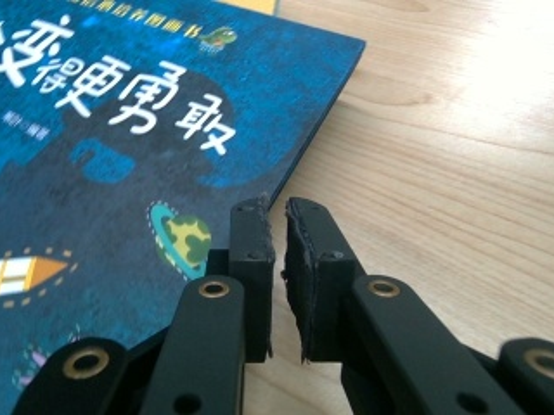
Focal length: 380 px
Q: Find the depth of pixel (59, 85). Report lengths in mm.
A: Estimated at 140 mm.
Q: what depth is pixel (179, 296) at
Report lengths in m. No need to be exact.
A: Roughly 0.10 m.
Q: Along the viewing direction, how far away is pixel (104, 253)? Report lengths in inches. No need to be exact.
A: Maybe 4 in.
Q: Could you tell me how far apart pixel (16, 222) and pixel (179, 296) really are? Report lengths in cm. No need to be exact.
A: Approximately 6 cm.
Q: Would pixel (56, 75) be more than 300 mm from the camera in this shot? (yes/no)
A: no
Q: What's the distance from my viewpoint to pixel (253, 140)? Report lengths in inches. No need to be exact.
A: That's 5 in.
